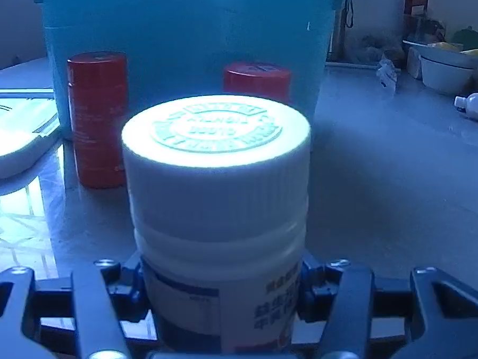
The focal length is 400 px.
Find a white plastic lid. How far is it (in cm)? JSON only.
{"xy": [218, 167], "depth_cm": 7.0}
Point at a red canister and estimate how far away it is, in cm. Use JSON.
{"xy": [268, 81], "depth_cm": 25.0}
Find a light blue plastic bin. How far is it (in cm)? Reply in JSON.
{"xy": [179, 25], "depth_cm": 32.8}
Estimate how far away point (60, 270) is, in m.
0.222
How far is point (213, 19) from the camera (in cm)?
32.4
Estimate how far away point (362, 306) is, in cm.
7.3
